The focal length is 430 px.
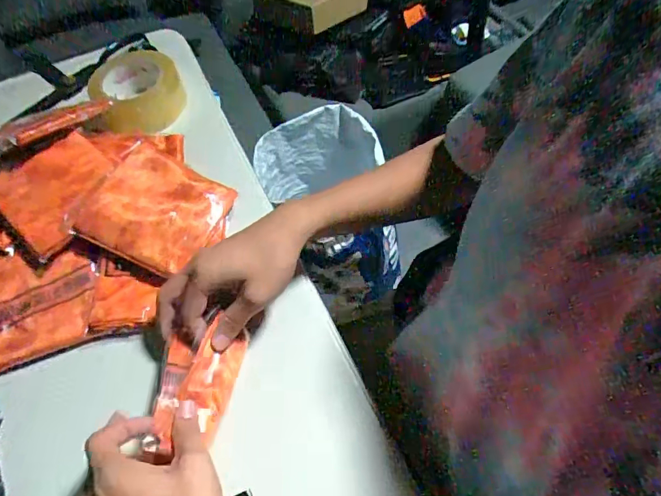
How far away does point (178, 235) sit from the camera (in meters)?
0.46

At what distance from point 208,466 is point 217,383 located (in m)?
0.08

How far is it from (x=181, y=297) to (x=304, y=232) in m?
0.13

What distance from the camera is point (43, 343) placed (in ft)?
1.40

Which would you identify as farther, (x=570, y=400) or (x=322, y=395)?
(x=322, y=395)

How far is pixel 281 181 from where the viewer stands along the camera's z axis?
3.327 ft

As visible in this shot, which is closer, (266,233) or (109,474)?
(109,474)

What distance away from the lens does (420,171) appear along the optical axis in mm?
437

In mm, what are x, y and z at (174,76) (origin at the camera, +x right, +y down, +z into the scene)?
(-217, -239, 600)

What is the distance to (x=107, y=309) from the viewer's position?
0.43m

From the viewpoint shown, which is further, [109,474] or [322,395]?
[322,395]

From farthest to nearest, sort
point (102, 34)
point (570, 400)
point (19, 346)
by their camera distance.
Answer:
1. point (102, 34)
2. point (19, 346)
3. point (570, 400)

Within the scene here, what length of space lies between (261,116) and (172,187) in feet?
2.25

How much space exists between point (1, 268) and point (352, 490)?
415 mm

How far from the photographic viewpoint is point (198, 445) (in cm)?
31.7

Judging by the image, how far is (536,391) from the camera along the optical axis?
25.5 cm

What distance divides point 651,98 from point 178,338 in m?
0.38

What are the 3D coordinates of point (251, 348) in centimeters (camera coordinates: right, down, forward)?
(-8.0, 10.2, 43.5)

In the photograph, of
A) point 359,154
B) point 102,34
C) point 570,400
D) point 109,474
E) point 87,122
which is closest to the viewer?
point 570,400

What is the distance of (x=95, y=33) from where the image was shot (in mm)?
662

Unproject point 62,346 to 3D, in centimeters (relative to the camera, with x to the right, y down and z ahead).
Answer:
(-26.6, 9.8, 42.9)

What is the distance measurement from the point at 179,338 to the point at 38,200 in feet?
0.70

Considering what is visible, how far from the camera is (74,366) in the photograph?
0.42 metres
